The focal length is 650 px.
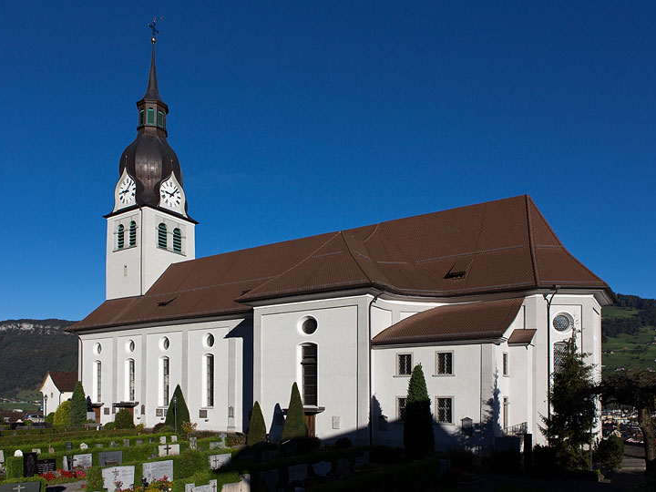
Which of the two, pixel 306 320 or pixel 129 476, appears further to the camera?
pixel 306 320

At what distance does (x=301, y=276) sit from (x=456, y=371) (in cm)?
889

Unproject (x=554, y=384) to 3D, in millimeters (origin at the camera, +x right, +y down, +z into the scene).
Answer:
(8412, 5132, 24438)

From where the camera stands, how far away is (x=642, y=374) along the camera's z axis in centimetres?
2049

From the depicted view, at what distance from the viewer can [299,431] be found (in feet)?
90.2

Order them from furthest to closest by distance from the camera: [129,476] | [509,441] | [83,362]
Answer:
[83,362]
[509,441]
[129,476]

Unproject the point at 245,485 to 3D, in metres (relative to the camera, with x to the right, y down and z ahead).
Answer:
(-2.33, 6.75, 18.40)

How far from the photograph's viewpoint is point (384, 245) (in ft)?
119

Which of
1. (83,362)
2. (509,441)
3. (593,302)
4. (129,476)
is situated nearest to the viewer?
(129,476)

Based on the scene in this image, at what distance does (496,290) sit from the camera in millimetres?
30114

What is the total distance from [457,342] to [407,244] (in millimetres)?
10125

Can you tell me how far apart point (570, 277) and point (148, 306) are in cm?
2759

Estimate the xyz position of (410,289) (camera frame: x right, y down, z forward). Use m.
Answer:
(3.90, 2.05, 30.98)

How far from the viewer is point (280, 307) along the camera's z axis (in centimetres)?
3160

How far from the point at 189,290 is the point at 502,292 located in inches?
858

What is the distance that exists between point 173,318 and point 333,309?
14233 mm

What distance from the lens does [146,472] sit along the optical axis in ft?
65.5

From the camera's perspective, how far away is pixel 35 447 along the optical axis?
26644mm

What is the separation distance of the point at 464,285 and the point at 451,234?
4469 mm

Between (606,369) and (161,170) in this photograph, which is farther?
(161,170)

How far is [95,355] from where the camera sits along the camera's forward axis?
151ft

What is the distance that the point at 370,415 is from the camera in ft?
91.2

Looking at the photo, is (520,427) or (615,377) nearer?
(615,377)
